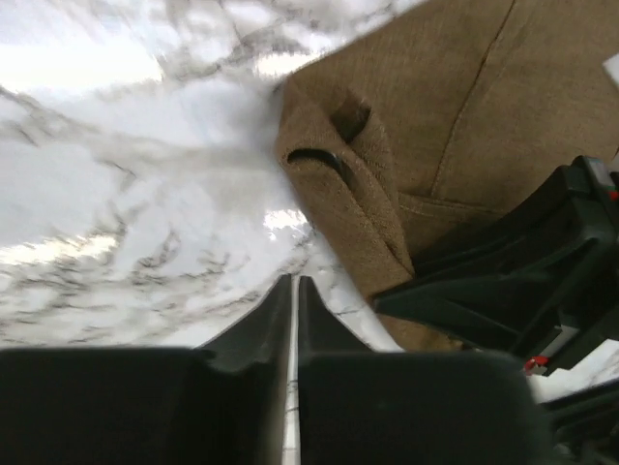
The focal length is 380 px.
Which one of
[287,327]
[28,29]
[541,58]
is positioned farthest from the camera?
[541,58]

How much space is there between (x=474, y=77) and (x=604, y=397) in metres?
0.36

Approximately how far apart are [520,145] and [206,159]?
0.671 feet

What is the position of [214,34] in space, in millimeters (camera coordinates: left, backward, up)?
(46, -177, 95)

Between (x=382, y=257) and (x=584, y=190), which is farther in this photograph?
(x=382, y=257)

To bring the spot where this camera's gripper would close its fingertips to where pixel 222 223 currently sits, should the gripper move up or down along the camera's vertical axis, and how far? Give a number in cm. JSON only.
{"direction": "up", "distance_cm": 2.6}

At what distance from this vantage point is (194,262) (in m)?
0.21

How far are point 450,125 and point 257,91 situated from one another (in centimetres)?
12.0

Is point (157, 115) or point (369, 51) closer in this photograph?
point (157, 115)

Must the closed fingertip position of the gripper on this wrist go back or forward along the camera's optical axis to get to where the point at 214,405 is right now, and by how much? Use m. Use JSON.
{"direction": "back", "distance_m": 0.106}

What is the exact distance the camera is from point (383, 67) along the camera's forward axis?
0.20 m

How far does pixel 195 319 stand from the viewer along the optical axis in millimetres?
220

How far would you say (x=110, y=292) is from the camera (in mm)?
199

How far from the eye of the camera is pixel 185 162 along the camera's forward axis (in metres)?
0.19

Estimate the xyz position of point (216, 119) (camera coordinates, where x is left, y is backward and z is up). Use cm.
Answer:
(4.8, -18.9, 5.9)

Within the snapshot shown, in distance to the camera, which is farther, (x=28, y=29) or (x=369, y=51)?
(x=369, y=51)

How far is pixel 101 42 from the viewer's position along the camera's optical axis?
16.4cm

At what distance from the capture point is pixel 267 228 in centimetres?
21.6

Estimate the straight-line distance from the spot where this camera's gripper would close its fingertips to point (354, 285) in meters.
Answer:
0.10

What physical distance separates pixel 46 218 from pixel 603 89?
348mm

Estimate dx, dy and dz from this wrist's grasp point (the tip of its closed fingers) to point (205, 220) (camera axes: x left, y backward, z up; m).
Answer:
(0.051, -0.054, 0.028)

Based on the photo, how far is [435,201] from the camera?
0.24 m

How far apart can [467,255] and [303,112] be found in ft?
0.38

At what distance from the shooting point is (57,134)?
170 millimetres

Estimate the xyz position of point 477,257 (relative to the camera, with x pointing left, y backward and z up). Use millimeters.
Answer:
(-89, -204, -11)

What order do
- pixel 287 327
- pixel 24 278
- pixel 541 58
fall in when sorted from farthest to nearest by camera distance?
1. pixel 541 58
2. pixel 24 278
3. pixel 287 327

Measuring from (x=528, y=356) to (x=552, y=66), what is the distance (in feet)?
0.60
